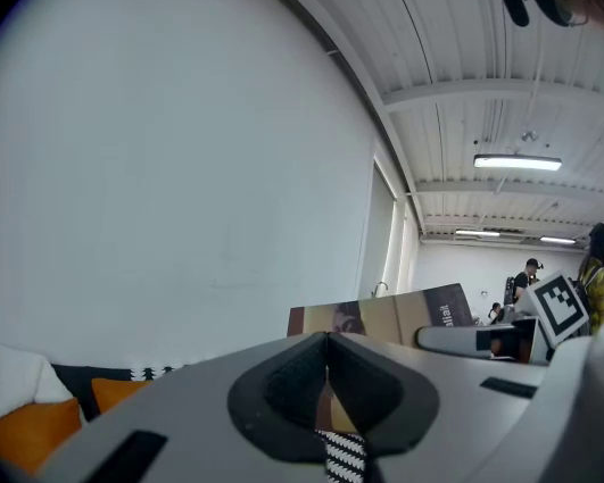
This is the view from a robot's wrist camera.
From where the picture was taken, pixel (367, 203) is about 150.2 centimetres away.
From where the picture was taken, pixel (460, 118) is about 122.5 centimetres away.
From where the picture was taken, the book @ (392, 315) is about 17.7 centimetres away.
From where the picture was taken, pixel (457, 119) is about 125.3 centimetres away.
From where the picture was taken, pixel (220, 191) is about 56.8 centimetres away.
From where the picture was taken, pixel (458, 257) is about 399.3 centimetres away.
